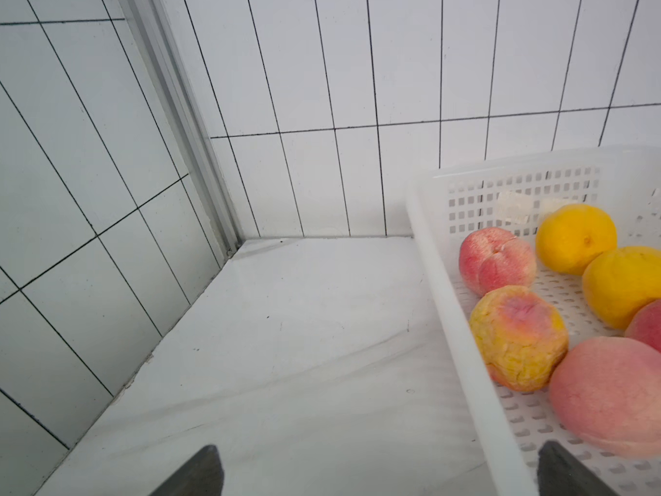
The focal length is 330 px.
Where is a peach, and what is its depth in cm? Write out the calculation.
Position in the image: (620, 396)
Edges: (591, 444), (651, 348)
Apparent span = sqrt((651 - 591)**2 + (444 - 348)**2) = 113 px
Real span ~ 6.3 cm
Depth = focal length * real span / apparent span = 330 * 6.3 / 113 = 18.4 cm
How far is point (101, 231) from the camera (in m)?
0.346
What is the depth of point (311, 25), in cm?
37.2
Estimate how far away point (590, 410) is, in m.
0.184
